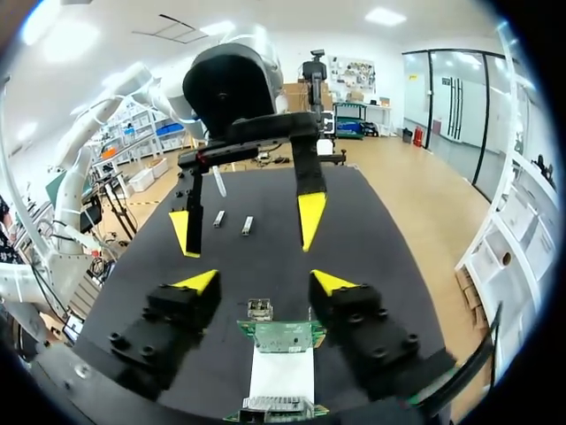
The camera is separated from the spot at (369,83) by 9.6 feet.
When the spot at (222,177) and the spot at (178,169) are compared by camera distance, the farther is the spot at (178,169).
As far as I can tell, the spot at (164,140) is 12.7 feet from the camera.
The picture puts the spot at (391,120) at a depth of 11.0 feet.
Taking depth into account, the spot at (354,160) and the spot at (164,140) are 13.7 feet apart.
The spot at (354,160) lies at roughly 7.9 feet from the camera.
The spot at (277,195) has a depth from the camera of 1.7 feet.
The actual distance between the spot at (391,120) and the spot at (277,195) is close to 14.5 feet.
